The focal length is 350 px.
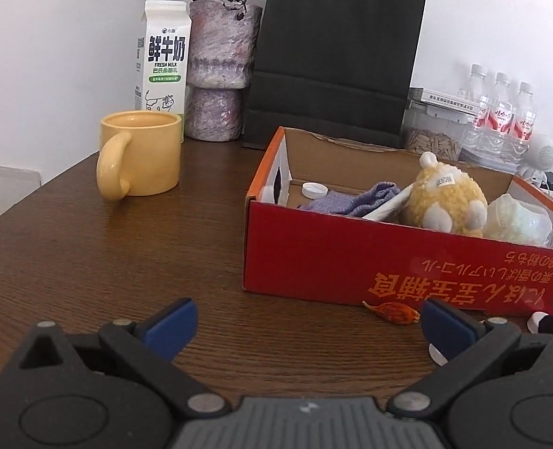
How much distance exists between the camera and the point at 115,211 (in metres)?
0.324

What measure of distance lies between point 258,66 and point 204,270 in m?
0.384

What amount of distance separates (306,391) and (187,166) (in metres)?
0.357

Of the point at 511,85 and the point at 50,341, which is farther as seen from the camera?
the point at 511,85

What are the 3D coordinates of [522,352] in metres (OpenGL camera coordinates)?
(0.066, -0.036, -0.074)

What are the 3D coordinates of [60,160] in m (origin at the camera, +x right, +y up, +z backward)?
(-0.530, 0.149, -0.730)

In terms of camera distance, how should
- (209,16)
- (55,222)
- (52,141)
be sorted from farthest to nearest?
(52,141) → (209,16) → (55,222)

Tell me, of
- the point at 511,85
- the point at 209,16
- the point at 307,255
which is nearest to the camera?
the point at 307,255

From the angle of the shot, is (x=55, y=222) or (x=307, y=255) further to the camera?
(x=55, y=222)

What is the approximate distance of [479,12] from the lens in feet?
1.699

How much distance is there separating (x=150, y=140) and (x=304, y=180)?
19.4cm

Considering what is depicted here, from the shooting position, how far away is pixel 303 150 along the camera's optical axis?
41.7 cm

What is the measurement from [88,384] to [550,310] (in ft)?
1.066

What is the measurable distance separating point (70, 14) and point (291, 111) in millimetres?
567

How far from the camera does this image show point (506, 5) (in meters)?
0.499

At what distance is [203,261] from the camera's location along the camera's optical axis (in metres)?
0.272

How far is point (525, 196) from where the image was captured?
0.362 m

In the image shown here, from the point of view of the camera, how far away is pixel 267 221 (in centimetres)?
21.2

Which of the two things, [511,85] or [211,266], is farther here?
[511,85]

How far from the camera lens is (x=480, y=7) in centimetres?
51.3

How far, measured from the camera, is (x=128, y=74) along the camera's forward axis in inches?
24.98

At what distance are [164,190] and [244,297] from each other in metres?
0.190

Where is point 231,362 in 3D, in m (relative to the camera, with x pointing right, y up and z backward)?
(-0.027, -0.078, -0.187)
